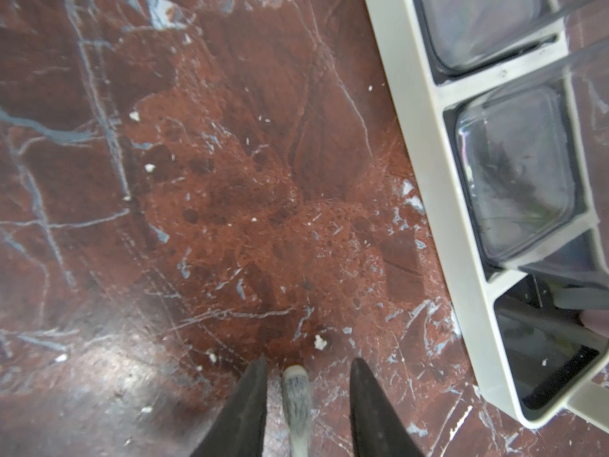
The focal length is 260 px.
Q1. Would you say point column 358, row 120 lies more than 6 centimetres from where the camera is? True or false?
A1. True

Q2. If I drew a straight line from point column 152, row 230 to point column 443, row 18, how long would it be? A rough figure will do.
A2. 12 centimetres

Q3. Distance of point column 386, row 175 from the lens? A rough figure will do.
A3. 11 centimetres

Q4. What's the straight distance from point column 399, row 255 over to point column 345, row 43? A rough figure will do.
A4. 9 centimetres

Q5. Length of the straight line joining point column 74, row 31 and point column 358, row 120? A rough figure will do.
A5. 10 centimetres

